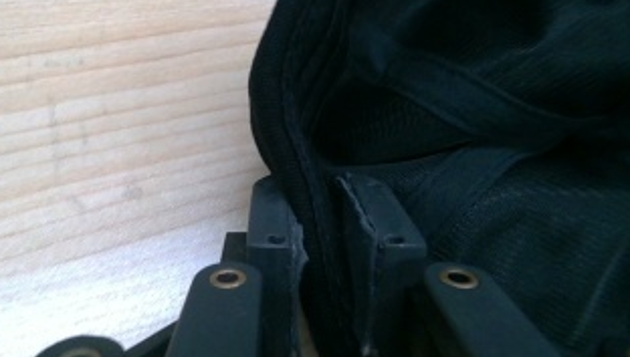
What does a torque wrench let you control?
How tightly a fastener is turned
Could you estimate how far the spot at <497, 95> is from the camera? No need to be exact.
about 131 mm
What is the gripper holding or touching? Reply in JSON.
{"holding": "black fabric"}
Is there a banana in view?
No, there is no banana in view.
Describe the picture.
A dark gripper pinches the edge of a black fabric item lying on a pale wooden surface.
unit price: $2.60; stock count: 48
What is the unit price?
The unit price is $2.60.
